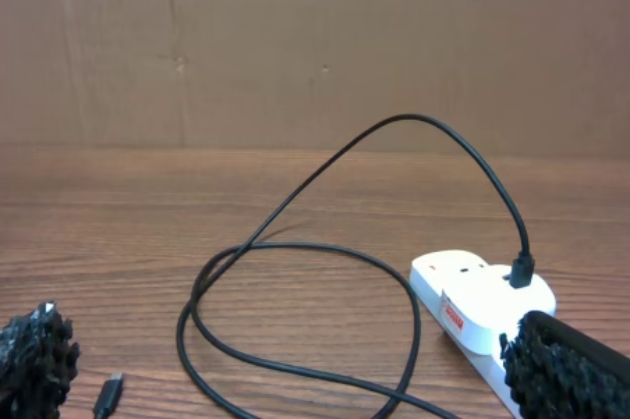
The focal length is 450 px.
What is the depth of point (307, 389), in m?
0.290
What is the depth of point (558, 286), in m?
0.380
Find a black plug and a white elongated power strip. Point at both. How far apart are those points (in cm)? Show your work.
Black plug: pixel (523, 265), depth ≈ 28.6 cm
White elongated power strip: pixel (477, 306), depth ≈ 28.4 cm
Offset in the image plane ≈ 4.0 cm
Depth offset = 28.6 - 28.4 = 0.2 cm
Straight-line distance = √(offset in the image plane² + depth offset²) = √(4.0² + 0.2²) = 4.0 cm
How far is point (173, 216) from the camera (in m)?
0.476
